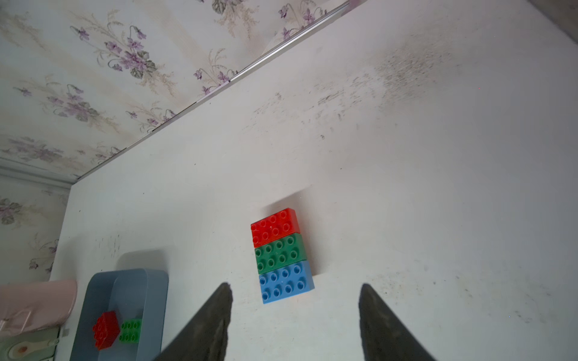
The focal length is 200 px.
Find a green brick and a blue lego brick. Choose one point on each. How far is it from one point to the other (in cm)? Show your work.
Green brick: at (281, 252), depth ≈ 25.7 cm
Blue lego brick: at (287, 281), depth ≈ 24.2 cm
Gap in the image plane ≈ 2.8 cm
Depth gap = 25.7 - 24.2 = 1.5 cm
Distance = sqrt(gap in the image plane^2 + depth gap^2) = sqrt(2.8^2 + 1.5^2) = 3.2 cm
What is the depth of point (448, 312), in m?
0.206
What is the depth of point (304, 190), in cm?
31.1
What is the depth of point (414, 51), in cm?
30.6
